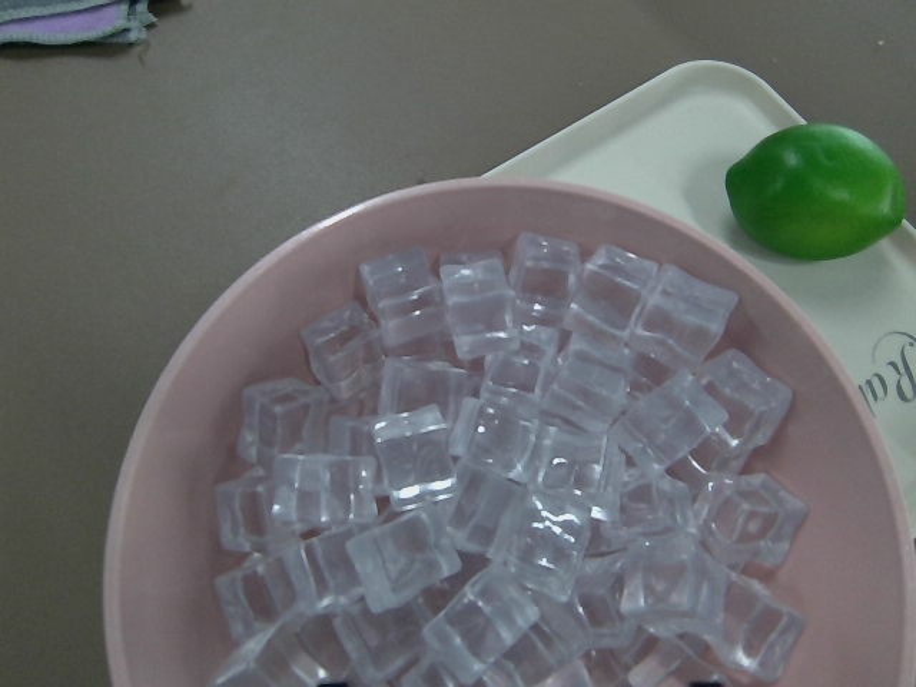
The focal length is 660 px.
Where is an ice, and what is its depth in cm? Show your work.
Pixel: (405, 554)
Edges: (359, 578), (448, 539)
Size in pixels = sqrt((448 - 359)^2 + (578 - 539)^2) = 97 px
Real size ≈ 2.9 cm
Distance = focal length * real size / size in pixels = 660 * 2.9 / 97 = 19.7 cm
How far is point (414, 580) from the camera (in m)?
0.20
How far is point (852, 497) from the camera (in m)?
0.18
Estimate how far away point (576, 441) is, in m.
0.21
